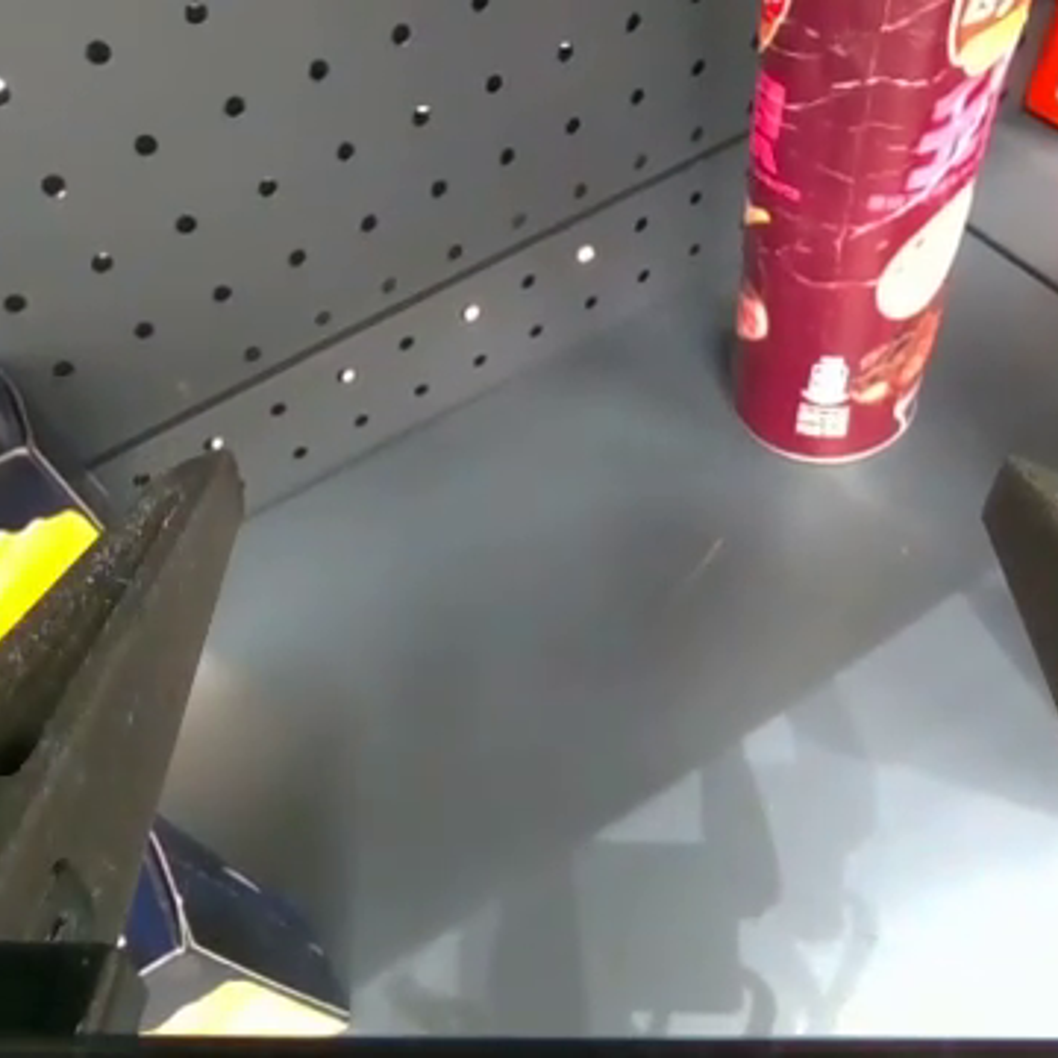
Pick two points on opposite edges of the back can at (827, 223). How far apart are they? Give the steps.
Physical size: about 5.8 cm
Edges: (746, 217), (963, 235)
Apparent size = sqrt((963 - 746)^2 + (235 - 217)^2) = 218 px
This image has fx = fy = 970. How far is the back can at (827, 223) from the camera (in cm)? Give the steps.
Distance from the camera = focal length * physical size / apparent size = 970 * 5.8 / 218 = 25.8 cm
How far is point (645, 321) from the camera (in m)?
0.376
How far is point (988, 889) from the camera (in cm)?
25.5
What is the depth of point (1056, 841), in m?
0.260
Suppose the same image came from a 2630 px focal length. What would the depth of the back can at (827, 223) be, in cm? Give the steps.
Distance from the camera = focal length * physical size / apparent size = 2630 * 5.8 / 218 = 70.0 cm
